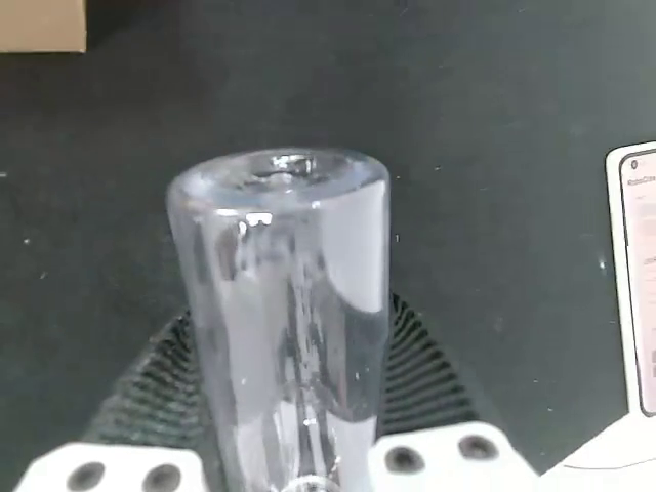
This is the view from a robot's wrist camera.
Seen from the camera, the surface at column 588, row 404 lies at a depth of 249 mm.
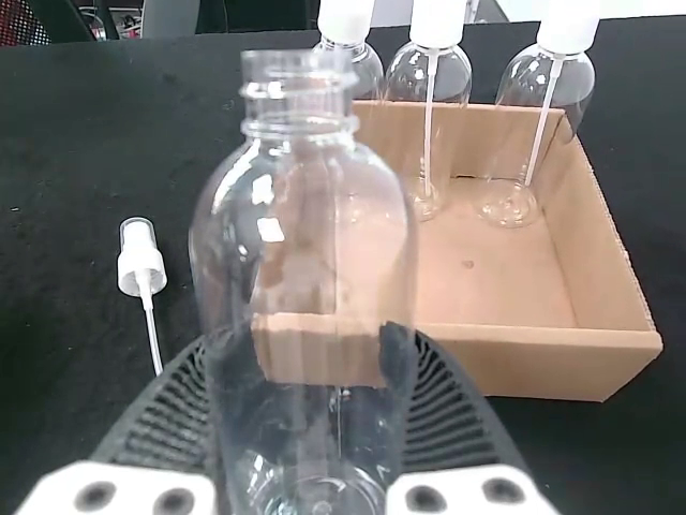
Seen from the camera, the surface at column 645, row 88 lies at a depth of 324 mm.
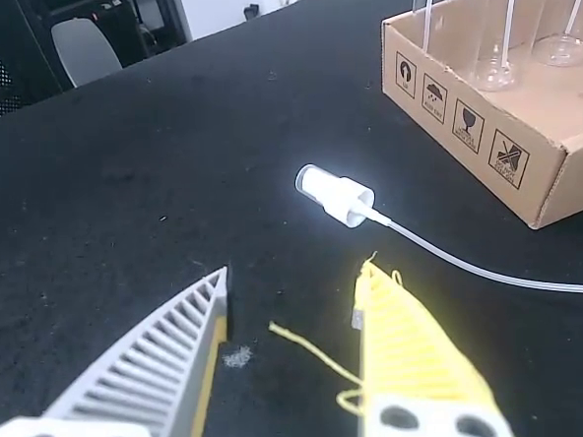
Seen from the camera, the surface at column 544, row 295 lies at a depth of 195 mm.
